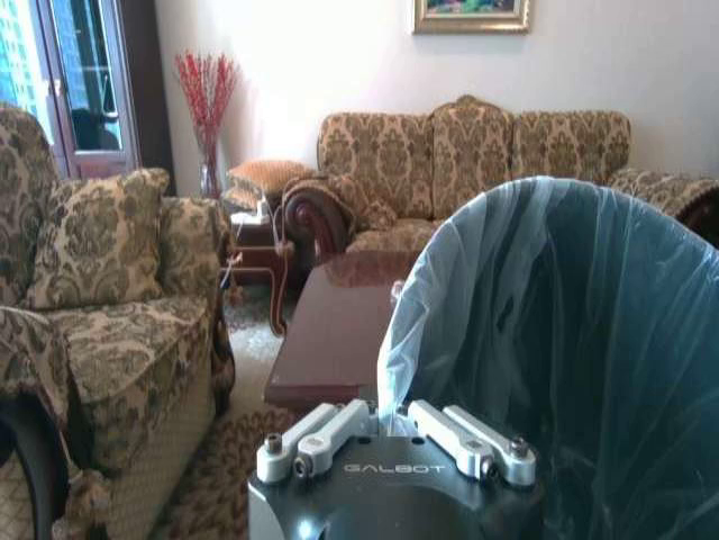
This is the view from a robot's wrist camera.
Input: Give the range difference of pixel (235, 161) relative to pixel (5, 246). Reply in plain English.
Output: Relative to pixel (5, 246), pixel (235, 161) is further back by 1.63 m.
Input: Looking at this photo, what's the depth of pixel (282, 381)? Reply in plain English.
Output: Pixel (282, 381) is at a depth of 0.76 m.
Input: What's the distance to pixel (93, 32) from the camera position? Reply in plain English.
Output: Pixel (93, 32) sits 2.34 m from the camera.
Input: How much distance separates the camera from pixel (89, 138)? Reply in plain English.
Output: In camera coordinates, pixel (89, 138) has a depth of 2.47 m.
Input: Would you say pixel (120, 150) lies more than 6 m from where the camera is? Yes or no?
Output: No.
